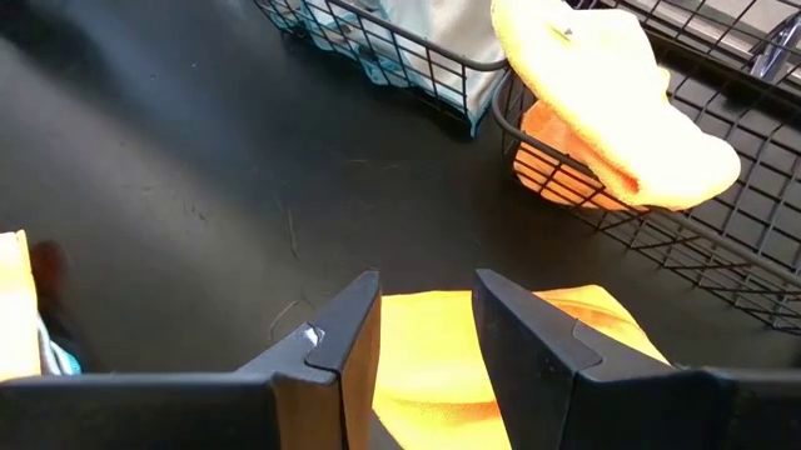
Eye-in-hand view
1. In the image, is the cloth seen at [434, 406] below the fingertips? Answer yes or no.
Yes
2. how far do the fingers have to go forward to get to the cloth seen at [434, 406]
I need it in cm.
13
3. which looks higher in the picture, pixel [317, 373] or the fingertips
The fingertips
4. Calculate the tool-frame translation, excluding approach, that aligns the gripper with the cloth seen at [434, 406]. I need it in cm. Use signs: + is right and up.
(2, -17)
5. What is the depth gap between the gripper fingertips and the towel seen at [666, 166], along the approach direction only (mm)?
105
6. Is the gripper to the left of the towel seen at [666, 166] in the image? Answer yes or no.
Yes
